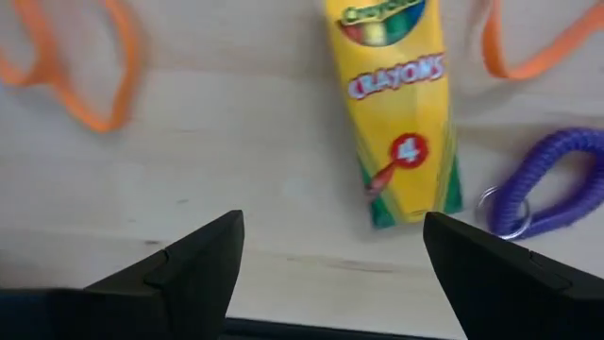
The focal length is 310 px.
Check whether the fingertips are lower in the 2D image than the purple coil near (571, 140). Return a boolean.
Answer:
True.
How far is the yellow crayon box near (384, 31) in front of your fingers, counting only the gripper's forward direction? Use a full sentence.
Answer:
Depth-wise, along the approach, the yellow crayon box near (384, 31) lies in front of the fingers by 0.9 cm.
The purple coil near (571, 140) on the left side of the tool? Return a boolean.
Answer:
false
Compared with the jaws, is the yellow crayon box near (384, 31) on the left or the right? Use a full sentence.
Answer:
Compared with the jaws, the yellow crayon box near (384, 31) is off to the right.
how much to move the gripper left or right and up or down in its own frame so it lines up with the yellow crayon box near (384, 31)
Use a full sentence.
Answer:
The alignment correction needed for the yellow crayon box near (384, 31) in the gripper's own frame is 1.5 cm to the right and 6.4 cm up.
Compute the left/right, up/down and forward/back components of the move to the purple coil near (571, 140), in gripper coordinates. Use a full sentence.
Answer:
The fingertips will meet the purple coil near (571, 140) after a gripper-frame move of 9.2 cm to the right, 2.7 cm up and 1.7 cm forward.
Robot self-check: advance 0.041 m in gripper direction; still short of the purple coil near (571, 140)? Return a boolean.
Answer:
false
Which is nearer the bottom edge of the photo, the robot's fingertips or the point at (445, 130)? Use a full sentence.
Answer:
The robot's fingertips are closer to the bottom edge than the point at (445, 130).
